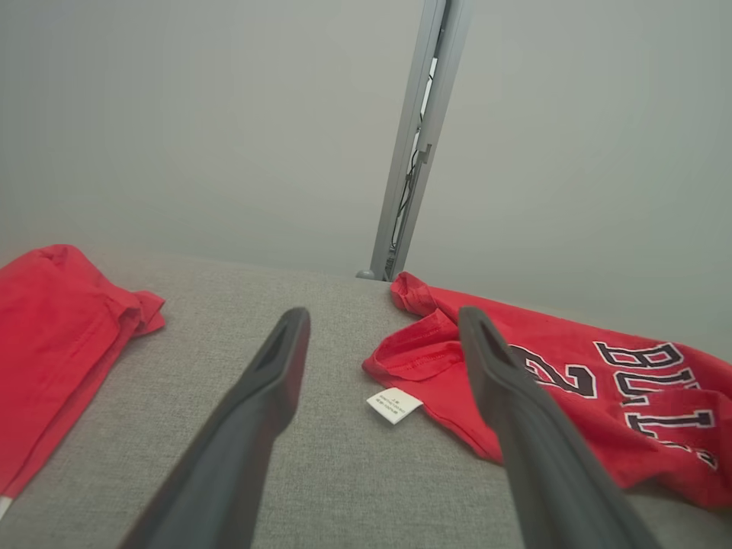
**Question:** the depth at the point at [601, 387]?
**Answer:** 30.6cm

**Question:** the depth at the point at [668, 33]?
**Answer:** 58.3cm

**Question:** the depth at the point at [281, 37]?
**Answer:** 57.0cm

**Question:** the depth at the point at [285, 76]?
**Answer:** 59.5cm

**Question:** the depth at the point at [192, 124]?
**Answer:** 62.3cm

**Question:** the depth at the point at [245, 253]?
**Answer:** 73.4cm

